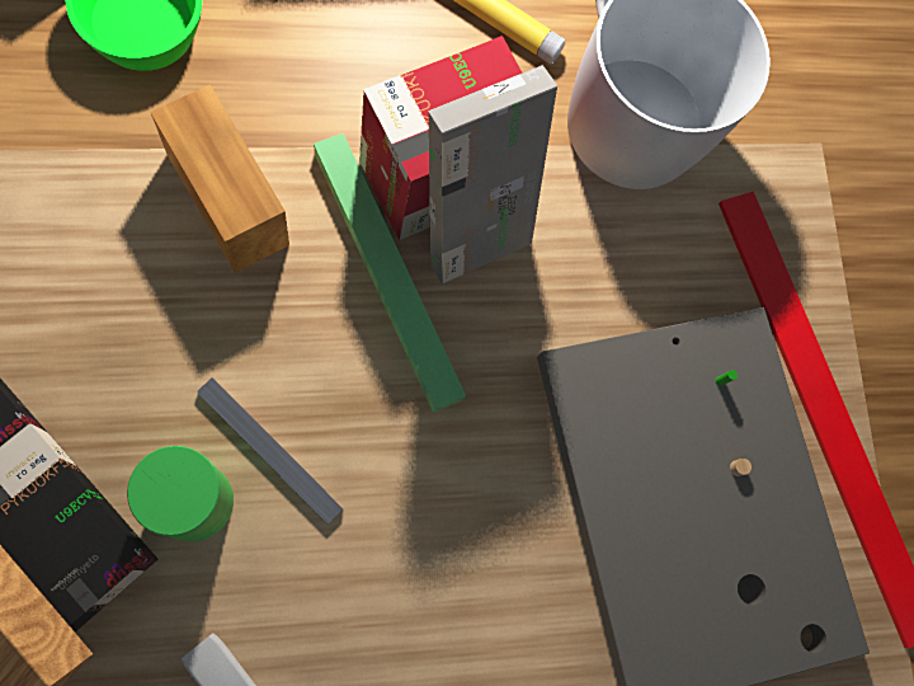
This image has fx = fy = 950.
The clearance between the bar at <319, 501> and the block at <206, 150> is 2.4 inches.
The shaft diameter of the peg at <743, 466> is 0.3 inches.
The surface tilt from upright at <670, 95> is 90°.
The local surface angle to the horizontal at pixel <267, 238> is 90°.
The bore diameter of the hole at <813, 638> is 0.6 inches.
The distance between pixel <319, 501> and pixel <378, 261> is 5.4 inches.
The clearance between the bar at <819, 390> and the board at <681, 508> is 0.3 inches.
